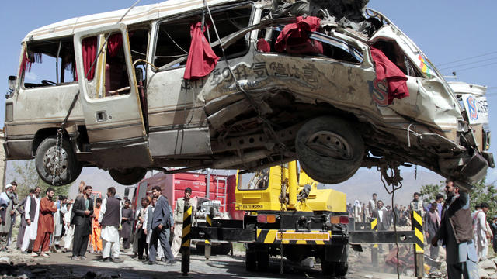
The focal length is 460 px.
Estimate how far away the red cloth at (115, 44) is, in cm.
638.9
